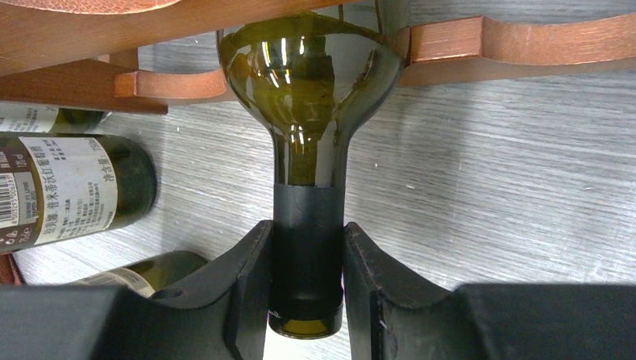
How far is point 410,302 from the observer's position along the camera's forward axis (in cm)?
6.5

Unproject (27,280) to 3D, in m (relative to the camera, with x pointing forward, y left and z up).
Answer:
(0.382, 0.327, -0.113)

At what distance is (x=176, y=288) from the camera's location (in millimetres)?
78

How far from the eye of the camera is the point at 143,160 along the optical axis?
10.42 inches

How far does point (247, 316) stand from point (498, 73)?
138mm

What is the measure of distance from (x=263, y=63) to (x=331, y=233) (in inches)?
2.49

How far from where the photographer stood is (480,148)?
16.7 cm

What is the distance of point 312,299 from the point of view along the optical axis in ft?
0.408

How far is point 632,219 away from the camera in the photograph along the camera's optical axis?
144mm

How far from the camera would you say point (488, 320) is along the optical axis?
3.5 cm

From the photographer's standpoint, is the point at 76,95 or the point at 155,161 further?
the point at 155,161

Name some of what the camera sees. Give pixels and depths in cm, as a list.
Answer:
- green wine bottle (308, 77): 11.1 cm
- rails (492, 41): 12.9 cm

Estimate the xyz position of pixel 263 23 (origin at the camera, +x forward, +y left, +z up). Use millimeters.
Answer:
(108, 17, 48)

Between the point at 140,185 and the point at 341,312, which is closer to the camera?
the point at 341,312

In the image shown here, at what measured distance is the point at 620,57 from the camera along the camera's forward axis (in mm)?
124

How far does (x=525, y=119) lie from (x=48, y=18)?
6.89 inches

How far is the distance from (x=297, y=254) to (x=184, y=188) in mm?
164

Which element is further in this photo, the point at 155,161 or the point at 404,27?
the point at 155,161
